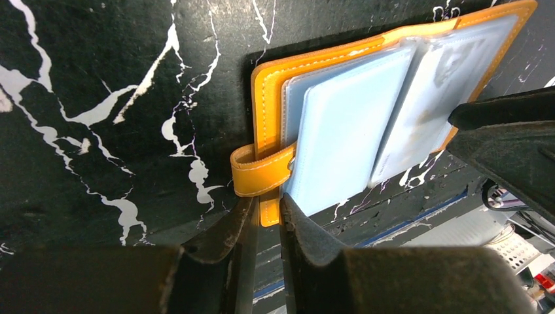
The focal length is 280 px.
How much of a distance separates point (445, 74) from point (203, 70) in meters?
0.124

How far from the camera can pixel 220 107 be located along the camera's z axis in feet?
0.351

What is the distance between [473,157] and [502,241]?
0.850m

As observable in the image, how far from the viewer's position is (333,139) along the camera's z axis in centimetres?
13.1

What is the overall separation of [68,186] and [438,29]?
0.167 meters

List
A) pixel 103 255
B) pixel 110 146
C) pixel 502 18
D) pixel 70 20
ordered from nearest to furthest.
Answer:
1. pixel 103 255
2. pixel 70 20
3. pixel 110 146
4. pixel 502 18

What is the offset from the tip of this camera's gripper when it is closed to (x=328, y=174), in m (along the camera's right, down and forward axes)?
(0.032, -0.010, 0.000)

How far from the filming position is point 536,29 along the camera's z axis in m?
0.176

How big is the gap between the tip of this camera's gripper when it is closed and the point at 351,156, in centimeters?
4.8

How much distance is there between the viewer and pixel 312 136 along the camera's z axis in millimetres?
122

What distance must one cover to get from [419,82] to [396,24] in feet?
0.106

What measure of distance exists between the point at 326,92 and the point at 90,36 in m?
0.078

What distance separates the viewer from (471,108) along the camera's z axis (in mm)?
167

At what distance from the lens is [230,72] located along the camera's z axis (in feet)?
0.327

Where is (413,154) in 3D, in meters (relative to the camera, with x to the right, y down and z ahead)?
(0.095, -0.004, 0.189)

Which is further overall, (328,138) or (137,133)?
(328,138)

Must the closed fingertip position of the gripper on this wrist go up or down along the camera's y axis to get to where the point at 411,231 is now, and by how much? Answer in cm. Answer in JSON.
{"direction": "down", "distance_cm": 6.6}

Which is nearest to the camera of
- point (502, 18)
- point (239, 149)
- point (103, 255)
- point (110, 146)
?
point (103, 255)

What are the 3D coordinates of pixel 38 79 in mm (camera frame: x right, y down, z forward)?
(-63, -22, 75)

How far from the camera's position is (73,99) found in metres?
0.082

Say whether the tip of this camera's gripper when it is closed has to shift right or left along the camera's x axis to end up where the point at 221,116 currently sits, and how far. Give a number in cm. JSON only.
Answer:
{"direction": "left", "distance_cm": 1.7}

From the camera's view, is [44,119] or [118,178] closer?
[44,119]

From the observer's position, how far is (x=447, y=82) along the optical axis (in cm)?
15.1

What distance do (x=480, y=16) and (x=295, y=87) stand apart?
107mm

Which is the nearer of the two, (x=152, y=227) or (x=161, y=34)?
(x=161, y=34)

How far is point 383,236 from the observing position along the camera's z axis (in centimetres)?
30.1

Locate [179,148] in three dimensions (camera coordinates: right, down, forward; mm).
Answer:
(-36, -4, 111)
